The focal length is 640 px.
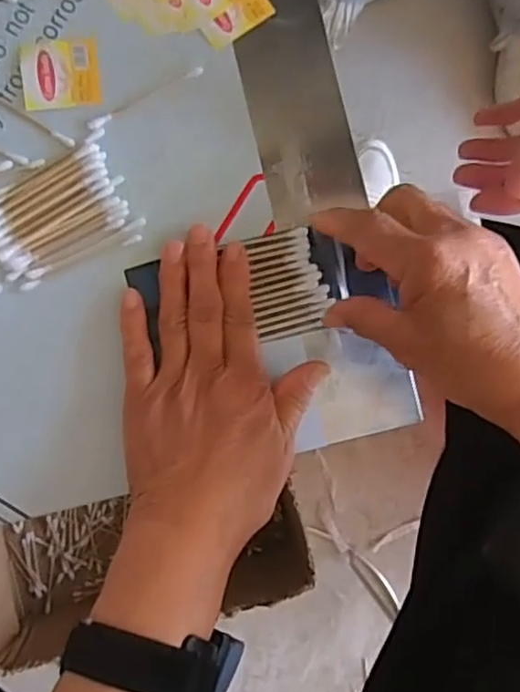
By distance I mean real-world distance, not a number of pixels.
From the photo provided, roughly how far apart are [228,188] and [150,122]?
0.191 feet

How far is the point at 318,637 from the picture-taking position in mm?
814

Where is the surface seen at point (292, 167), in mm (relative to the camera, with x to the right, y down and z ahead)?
(19, -104, 374)

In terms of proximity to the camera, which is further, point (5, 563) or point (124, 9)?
point (5, 563)

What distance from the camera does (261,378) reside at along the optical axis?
0.345 meters

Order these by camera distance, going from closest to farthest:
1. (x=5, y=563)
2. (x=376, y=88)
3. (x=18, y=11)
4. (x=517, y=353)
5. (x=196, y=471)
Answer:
(x=517, y=353) → (x=196, y=471) → (x=18, y=11) → (x=5, y=563) → (x=376, y=88)

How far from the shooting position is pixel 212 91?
1.214 feet

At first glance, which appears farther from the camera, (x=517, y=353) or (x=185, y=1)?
(x=185, y=1)

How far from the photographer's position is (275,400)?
1.149ft

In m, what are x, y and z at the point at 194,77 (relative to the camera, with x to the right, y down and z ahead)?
(-0.038, -0.156, 0.368)

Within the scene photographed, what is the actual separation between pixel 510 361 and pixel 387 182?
1.821 ft

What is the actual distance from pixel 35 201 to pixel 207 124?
0.355 feet

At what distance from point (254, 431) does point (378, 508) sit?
54.6 centimetres

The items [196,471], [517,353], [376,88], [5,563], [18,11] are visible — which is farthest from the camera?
[376,88]

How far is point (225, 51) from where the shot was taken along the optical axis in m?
0.370

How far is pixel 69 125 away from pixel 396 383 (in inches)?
9.40

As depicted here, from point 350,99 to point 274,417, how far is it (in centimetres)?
63.7

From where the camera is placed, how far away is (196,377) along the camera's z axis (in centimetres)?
33.7

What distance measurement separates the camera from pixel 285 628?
812 mm

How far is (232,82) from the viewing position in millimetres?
371

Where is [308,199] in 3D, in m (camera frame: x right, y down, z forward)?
(0.028, -0.085, 0.373)

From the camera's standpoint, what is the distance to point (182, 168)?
1.202 feet
